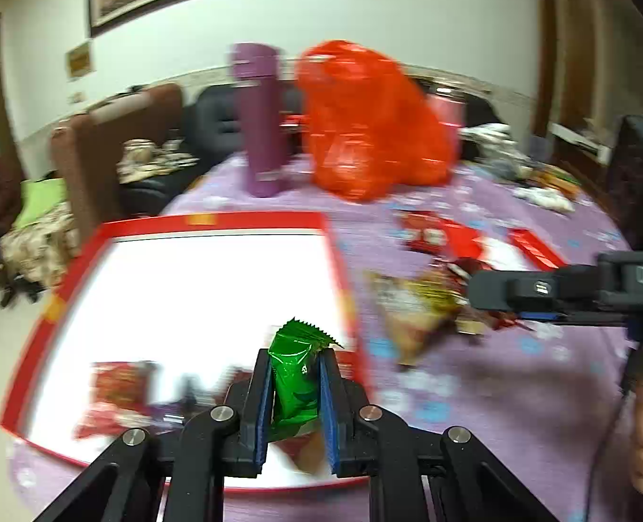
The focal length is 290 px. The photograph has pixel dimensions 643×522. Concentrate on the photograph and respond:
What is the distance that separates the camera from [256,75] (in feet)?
0.993

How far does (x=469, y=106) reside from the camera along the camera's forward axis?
4.372ft

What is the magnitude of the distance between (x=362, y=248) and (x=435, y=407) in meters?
0.185

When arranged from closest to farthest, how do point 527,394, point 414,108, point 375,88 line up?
point 527,394 → point 375,88 → point 414,108

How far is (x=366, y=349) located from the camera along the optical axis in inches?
8.33

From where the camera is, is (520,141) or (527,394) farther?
(520,141)

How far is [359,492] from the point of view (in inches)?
4.97

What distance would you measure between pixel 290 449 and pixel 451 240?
27.7 cm

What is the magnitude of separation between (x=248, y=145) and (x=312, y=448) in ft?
1.179

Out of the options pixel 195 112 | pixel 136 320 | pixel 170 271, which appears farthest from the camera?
pixel 195 112

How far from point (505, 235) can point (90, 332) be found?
19.46 inches

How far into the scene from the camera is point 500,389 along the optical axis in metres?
0.179

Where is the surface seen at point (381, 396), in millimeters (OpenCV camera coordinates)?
(42, 90, 180)

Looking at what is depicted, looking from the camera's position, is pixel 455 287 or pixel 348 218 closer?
pixel 455 287

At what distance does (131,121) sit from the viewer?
1082mm

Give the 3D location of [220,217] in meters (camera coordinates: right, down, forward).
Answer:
(-0.109, -0.048, 0.303)

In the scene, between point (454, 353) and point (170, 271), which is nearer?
point (454, 353)

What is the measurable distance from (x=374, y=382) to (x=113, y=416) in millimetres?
170

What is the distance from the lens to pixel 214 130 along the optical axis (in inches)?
56.86

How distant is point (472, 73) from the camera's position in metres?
1.383

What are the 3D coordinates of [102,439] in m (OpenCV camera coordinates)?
(-0.121, 0.099, 0.106)

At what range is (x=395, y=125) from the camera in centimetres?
37.9

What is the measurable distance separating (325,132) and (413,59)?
151.1 centimetres
